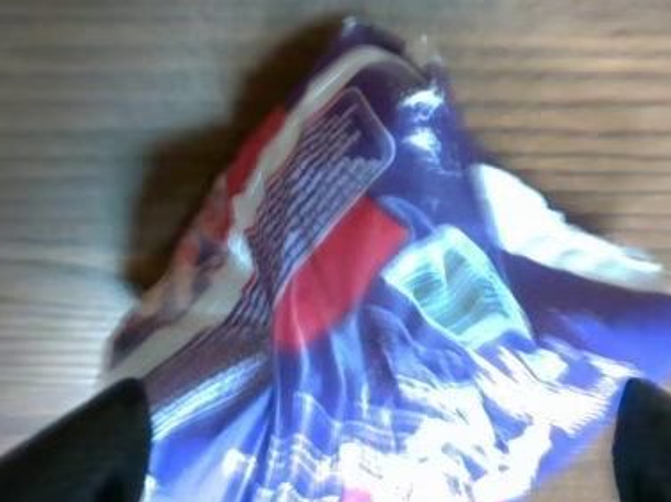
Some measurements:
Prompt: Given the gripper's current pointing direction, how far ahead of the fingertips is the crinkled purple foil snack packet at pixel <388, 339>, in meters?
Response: About 0.027 m, forward only.

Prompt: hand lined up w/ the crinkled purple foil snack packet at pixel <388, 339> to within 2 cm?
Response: Yes.

